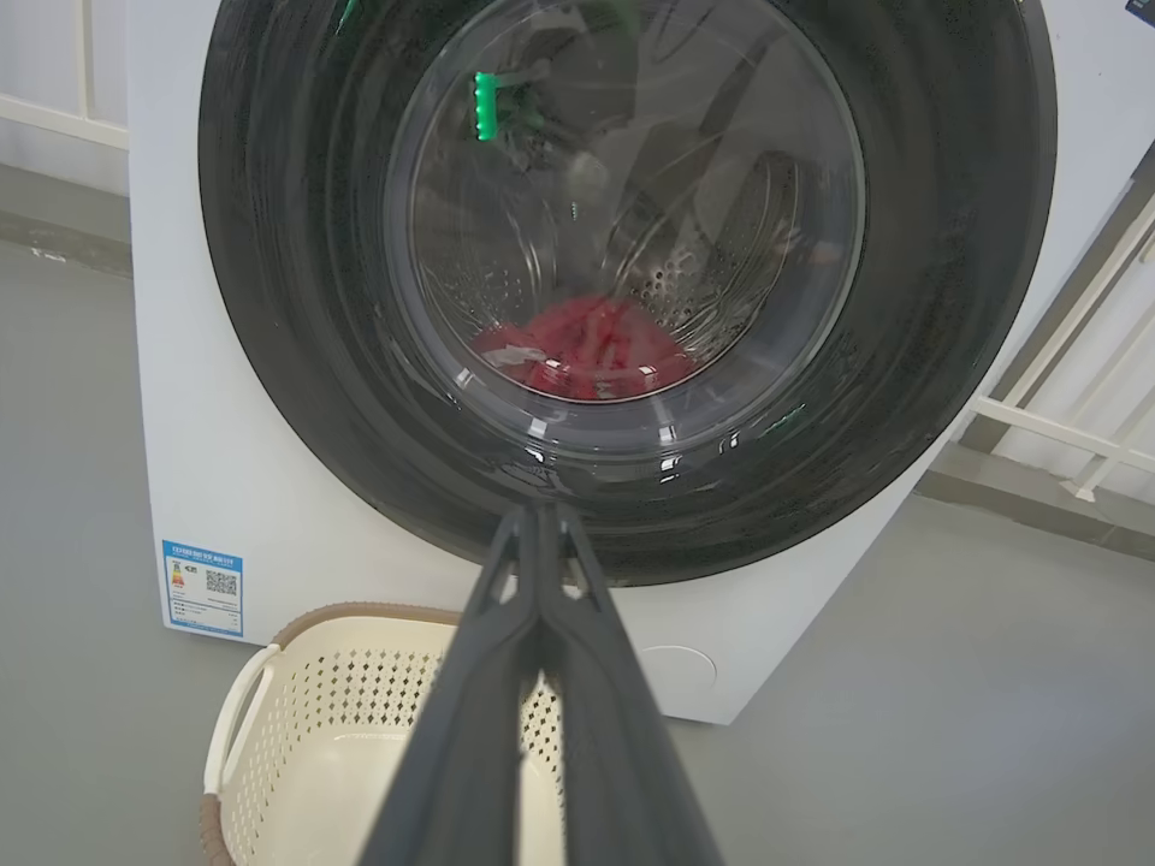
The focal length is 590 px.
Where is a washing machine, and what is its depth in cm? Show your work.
Location: (469, 154)
Edges: (140, 361), (997, 361)
Size in the image = 997 - 140 = 857 px
Actual size ≈ 53.3 cm
Depth = focal length · actual size / size in the image = 590 · 53.3 / 857 = 36.7 cm
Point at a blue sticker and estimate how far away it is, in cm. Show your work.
Location: (202, 573)
Edges: (167, 588), (242, 588)
Size in the image = 242 - 167 = 75 px
Actual size ≈ 6.6 cm
Depth = focal length · actual size / size in the image = 590 · 6.6 / 75 = 51.9 cm
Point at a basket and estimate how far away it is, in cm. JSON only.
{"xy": [303, 753], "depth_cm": 46.9}
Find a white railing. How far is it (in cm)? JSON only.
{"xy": [101, 134], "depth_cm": 86.0}
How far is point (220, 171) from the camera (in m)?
0.30
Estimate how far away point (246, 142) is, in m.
0.29
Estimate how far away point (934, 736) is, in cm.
69.3
